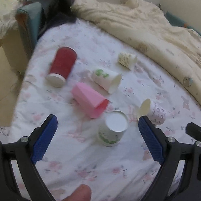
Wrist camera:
(1) How much distance separates the camera from the pink-print cup near (153, 111) in cm?
Solution: 26.7 centimetres
(2) I'm trying to tell which is farther from the camera, the red cup near (62, 66) or the cream duvet near (160, 31).
Solution: the cream duvet
(3) Tell me the width of the green-leaf cup near (107, 79) in the real world. I need it in cm.
Solution: 5.8 centimetres
(4) Estimate the actual length of the green-leaf cup near (107, 79). I need it in cm.
Solution: 9.5 centimetres
(5) i need the depth for the teal chair near (30, 19)
I need it in cm.
Solution: 36.6 centimetres
